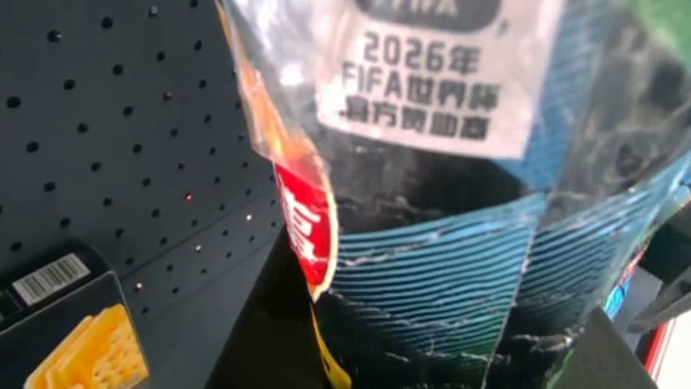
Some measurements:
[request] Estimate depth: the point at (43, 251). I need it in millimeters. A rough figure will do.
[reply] Approx. 266 mm.
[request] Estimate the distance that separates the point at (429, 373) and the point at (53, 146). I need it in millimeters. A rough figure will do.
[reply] Approx. 249 mm.
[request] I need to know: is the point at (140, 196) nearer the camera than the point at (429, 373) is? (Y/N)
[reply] N.
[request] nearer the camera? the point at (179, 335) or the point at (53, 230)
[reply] The point at (53, 230).
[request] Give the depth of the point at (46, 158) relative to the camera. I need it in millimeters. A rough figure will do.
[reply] Approx. 250 mm.
